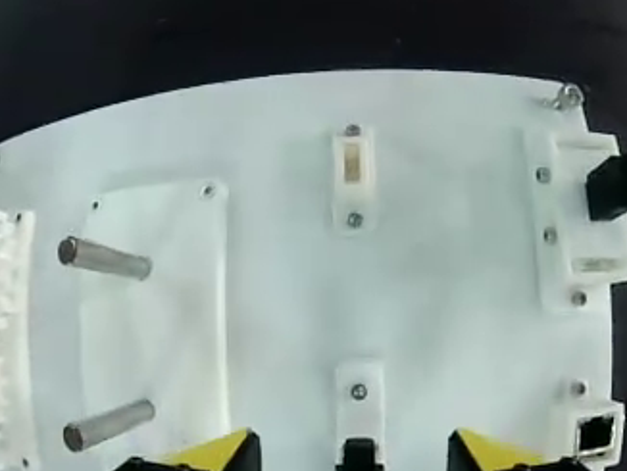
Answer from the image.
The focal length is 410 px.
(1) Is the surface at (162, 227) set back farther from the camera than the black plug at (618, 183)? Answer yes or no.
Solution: Yes
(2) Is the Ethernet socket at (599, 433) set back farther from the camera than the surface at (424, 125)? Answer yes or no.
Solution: No
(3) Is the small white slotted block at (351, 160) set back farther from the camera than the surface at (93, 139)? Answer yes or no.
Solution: No
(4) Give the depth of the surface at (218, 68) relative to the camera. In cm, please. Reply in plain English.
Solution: Seen from the camera, the surface at (218, 68) lies at a depth of 16.7 cm.
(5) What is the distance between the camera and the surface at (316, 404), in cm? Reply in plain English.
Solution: The z-distance from the camera to the surface at (316, 404) is 12.6 cm.
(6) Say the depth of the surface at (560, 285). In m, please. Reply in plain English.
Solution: The range from the camera to the surface at (560, 285) is 0.114 m.
